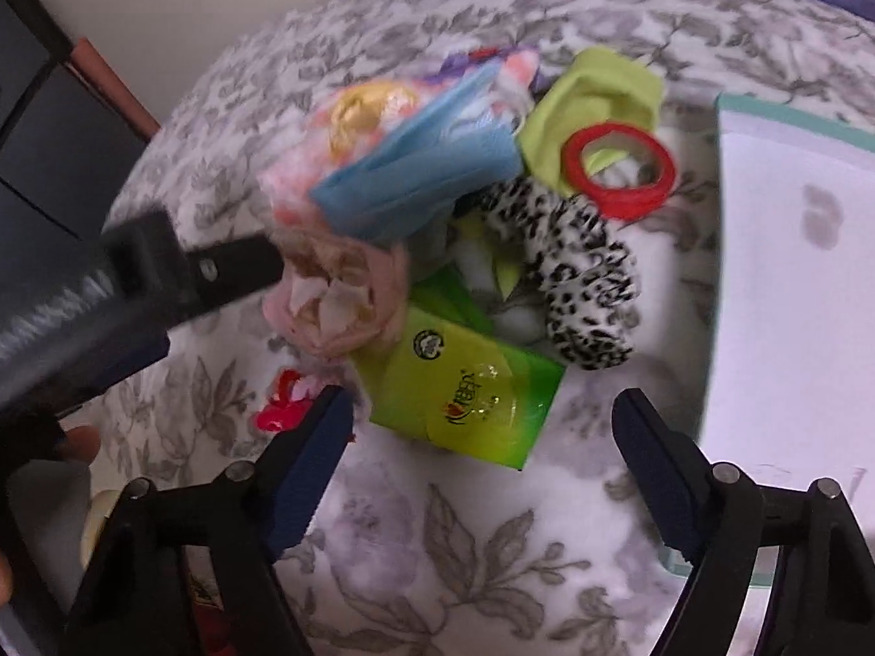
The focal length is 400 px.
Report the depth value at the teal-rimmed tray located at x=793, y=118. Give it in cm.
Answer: 16.1 cm, roughly.
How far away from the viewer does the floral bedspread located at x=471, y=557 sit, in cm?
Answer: Around 14.6 cm.
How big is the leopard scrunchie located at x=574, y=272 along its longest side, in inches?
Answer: My estimate is 3.2 in.
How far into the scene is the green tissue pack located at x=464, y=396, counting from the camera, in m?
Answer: It's 0.142 m away.
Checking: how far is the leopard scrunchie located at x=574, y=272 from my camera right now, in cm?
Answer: Somewhere near 13.4 cm.
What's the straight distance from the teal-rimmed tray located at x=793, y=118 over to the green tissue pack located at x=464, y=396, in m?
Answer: Estimated: 0.233 m.
